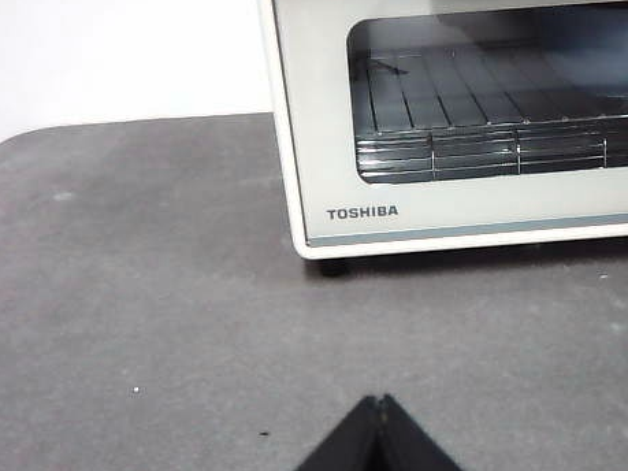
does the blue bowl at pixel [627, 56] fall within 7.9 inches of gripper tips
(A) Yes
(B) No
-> B
